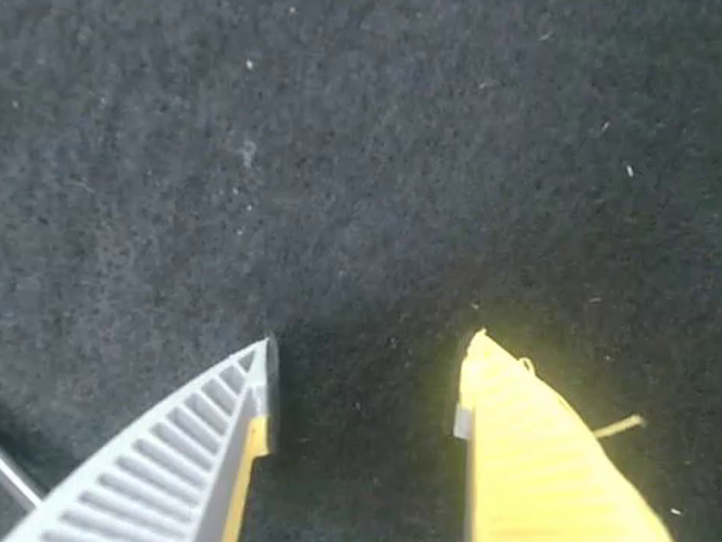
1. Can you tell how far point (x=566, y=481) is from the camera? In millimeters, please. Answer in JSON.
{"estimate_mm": 89}
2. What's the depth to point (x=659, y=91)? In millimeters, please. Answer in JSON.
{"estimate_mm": 119}
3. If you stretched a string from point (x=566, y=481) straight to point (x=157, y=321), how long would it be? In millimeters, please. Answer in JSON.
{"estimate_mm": 68}
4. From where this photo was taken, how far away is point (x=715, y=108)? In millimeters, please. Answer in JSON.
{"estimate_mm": 121}
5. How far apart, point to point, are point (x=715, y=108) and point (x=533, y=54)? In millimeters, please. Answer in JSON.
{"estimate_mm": 33}
